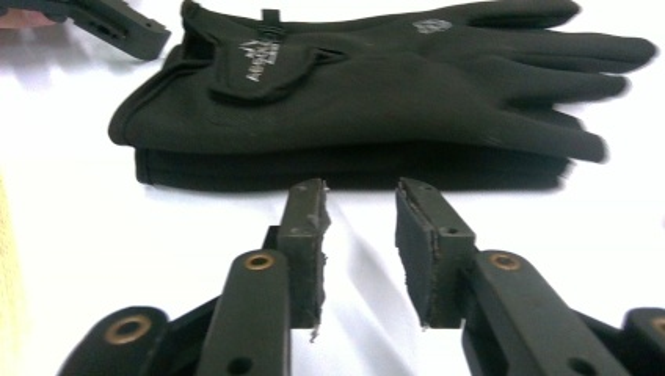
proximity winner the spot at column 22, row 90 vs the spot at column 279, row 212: The spot at column 279, row 212.
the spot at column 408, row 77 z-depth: 13.7 centimeters.
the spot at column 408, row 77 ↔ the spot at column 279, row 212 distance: 7.6 centimeters.
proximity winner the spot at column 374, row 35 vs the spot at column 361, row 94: The spot at column 361, row 94.
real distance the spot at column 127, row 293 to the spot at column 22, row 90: 13.8 centimeters.
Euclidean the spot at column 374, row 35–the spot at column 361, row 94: 5.5 centimeters.
